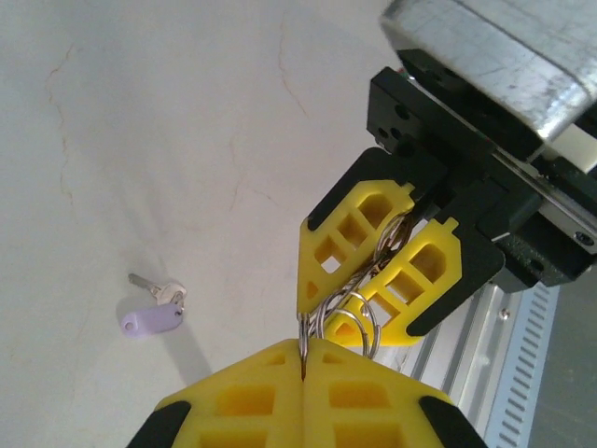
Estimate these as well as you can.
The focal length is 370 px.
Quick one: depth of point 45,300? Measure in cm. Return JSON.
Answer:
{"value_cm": 30.2}
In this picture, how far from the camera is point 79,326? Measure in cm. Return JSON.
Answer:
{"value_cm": 29.8}
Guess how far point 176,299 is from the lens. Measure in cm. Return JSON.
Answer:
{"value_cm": 32.0}
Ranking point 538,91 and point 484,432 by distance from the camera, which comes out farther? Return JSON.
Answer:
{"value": "point 484,432"}
